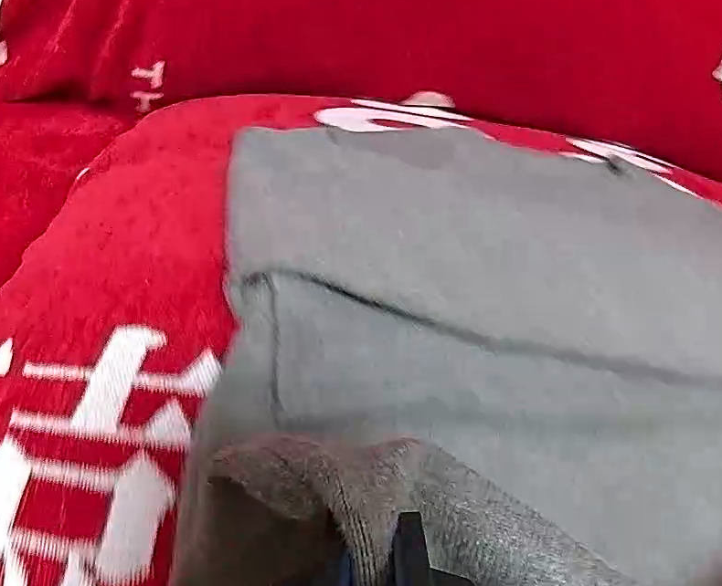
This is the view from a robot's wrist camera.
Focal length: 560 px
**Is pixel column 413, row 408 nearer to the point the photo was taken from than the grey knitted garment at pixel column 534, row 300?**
Yes.

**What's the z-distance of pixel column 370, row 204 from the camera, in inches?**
11.7 inches from the camera.

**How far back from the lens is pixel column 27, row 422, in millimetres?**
That's 199 millimetres.

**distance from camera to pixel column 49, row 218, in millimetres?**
Approximately 350 millimetres.

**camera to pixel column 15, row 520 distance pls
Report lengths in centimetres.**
Pixel column 15, row 520 sits about 16.9 centimetres away.

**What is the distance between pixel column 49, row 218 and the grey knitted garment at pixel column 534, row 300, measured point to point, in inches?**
They're about 12.5 inches apart.

